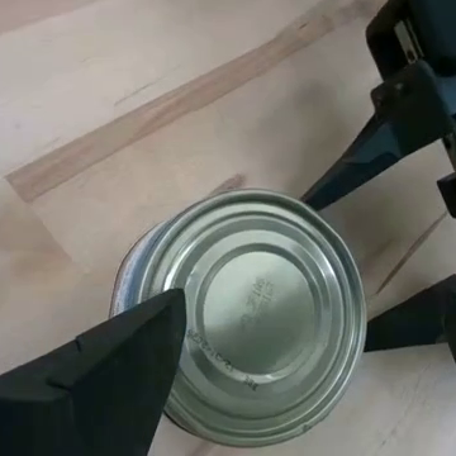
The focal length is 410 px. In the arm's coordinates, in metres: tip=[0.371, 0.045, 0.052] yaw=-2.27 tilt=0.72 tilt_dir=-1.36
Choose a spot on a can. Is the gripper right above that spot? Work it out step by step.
Can: pixel (252, 310)
Going straight down, the gripper lands at: (282, 305)
Error right in the picture: about -0.009 m
Error up in the picture: about -0.001 m
Picture right, in the arm's axes = (cos(yaw), sin(yaw)) = (cos(-2.27), sin(-2.27)) = (-0.644, -0.765)
Picture up, in the arm's axes = (-sin(yaw), cos(yaw)) = (0.765, -0.644)
Move = error right * picture right + error up * picture up = -0.009 * (-0.644, -0.765) + (-0.001) * (0.765, -0.644) = (0.005, 0.008) m
Goal = tip + move = (0.371, 0.045) + (0.005, 0.008) = (0.376, 0.053) m
Distance to move = sqrt(0.005^2 + 0.008^2) = 0.009 m
Lined up (within 0.02 m)? 0.009 < 0.02, so yes
